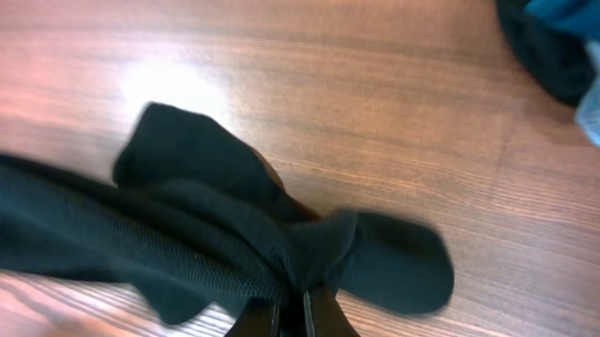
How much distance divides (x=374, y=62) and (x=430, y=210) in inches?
6.85

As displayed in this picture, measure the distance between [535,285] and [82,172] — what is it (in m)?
0.552

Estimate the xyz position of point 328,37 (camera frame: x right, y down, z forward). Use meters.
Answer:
(0.037, -0.152, 0.355)

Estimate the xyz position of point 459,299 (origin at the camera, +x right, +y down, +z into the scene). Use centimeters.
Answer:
(16.6, 13.5, 30.8)

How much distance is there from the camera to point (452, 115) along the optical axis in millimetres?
322

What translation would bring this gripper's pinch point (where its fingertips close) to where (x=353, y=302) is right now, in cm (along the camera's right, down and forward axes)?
(6.2, 11.2, 23.3)

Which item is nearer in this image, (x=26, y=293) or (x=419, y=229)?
(x=419, y=229)

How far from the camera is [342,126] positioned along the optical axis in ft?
1.131

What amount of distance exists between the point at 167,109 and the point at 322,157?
21.0 cm

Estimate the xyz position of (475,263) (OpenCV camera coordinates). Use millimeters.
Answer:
(182, 98, 308)

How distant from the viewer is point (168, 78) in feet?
1.292

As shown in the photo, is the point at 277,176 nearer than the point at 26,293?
Yes

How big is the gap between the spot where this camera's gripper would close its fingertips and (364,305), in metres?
0.268

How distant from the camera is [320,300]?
0.224 ft

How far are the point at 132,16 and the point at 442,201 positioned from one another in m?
0.458

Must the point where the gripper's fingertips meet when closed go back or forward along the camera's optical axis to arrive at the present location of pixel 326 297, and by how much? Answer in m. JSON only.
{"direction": "back", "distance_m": 0.025}

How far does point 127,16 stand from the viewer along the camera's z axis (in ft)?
1.356

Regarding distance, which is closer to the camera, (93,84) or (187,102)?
(187,102)

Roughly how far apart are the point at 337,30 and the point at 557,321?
37.5 cm

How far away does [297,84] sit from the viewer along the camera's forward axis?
1.177 feet

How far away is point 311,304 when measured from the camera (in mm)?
66

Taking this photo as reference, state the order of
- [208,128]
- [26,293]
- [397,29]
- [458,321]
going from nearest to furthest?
1. [458,321]
2. [397,29]
3. [208,128]
4. [26,293]

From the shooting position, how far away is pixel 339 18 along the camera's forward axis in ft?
1.161

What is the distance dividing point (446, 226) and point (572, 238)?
0.373 feet

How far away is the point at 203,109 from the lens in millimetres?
381

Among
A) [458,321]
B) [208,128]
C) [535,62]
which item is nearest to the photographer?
[535,62]

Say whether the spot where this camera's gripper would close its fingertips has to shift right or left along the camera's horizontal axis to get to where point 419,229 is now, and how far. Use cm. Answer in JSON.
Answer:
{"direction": "right", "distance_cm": 12.9}
